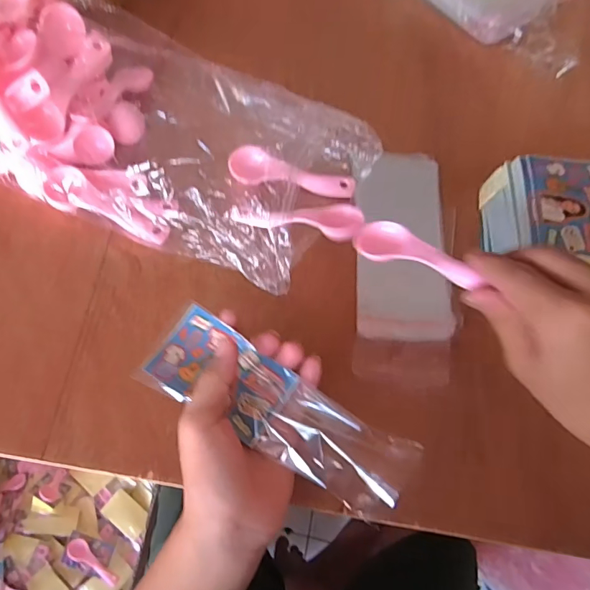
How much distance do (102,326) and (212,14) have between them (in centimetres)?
40.1

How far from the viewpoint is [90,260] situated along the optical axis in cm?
36.1

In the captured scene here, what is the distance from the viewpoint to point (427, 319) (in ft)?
1.233

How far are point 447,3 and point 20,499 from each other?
39.95 inches

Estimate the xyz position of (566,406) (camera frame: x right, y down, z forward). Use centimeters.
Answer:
(14.8, 6.6, 26.5)

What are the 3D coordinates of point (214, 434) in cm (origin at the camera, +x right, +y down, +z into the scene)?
(-4.6, 8.0, 23.6)

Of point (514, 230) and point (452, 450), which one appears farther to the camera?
point (514, 230)

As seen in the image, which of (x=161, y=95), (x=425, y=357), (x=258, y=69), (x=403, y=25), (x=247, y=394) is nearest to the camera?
(x=247, y=394)

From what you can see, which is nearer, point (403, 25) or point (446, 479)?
point (446, 479)

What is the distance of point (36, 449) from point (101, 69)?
1.107 ft

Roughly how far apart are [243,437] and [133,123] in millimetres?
319

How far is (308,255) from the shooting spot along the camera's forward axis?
0.390 m

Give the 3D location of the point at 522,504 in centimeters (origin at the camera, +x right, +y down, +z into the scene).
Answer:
(15.6, 15.0, 31.9)

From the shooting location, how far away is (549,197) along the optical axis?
1.296 feet

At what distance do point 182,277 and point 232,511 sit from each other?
0.658 ft

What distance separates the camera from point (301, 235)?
0.392 m

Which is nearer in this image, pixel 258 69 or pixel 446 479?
pixel 446 479

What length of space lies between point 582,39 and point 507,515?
516mm

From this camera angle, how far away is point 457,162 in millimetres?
479

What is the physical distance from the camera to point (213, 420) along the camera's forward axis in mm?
238

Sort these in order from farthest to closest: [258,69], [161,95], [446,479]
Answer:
[258,69]
[161,95]
[446,479]

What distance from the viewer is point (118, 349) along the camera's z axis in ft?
1.075

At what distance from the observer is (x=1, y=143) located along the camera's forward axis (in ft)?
1.185
